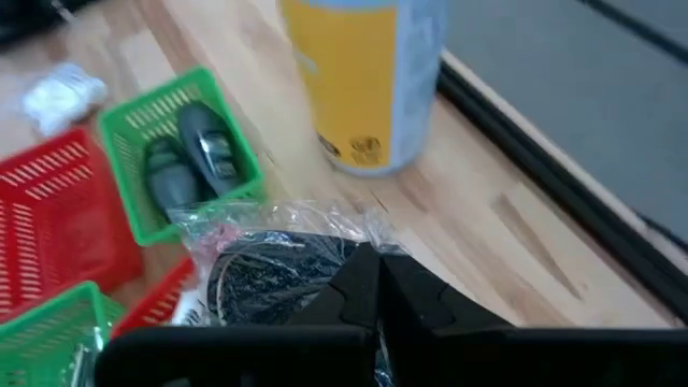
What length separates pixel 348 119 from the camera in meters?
0.26

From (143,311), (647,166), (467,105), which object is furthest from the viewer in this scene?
(647,166)

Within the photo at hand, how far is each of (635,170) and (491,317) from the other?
55.00 inches

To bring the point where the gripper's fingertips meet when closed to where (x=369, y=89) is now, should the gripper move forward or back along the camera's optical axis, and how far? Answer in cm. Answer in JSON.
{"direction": "forward", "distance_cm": 11.7}

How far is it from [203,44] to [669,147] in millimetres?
1436

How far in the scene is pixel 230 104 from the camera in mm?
394

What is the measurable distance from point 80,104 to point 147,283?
0.748 feet

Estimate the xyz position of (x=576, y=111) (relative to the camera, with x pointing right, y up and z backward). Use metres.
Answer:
(0.838, 0.302, -1.246)

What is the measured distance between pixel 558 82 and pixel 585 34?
281 millimetres

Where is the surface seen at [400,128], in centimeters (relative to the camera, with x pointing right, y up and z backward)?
(4.4, 5.3, -27.5)

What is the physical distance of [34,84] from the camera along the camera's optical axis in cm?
40.2

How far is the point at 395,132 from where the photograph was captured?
27.7cm

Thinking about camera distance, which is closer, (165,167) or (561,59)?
(165,167)

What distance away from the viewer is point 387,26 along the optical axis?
18.2 centimetres

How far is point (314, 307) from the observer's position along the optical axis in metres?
0.07

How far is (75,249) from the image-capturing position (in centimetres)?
33.5

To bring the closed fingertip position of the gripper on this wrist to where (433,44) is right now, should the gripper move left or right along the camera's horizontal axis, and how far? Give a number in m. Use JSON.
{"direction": "right", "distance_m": 0.044}

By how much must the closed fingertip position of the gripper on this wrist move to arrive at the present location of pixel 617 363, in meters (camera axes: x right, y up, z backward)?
(0.018, 0.001, 0.073)

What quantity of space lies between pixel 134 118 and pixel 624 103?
60.14 inches

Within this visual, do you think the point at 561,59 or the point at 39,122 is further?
the point at 561,59

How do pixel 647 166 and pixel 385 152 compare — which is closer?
pixel 385 152

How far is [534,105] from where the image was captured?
4.154 feet

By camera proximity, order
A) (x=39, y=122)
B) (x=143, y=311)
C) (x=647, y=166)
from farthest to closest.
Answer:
(x=647, y=166), (x=39, y=122), (x=143, y=311)

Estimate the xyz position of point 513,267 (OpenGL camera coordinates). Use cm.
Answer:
(14.3, -6.1, -29.3)

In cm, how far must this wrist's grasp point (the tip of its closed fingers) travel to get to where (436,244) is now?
21.2

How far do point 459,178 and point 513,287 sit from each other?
0.348ft

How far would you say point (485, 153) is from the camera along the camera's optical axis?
0.34 meters
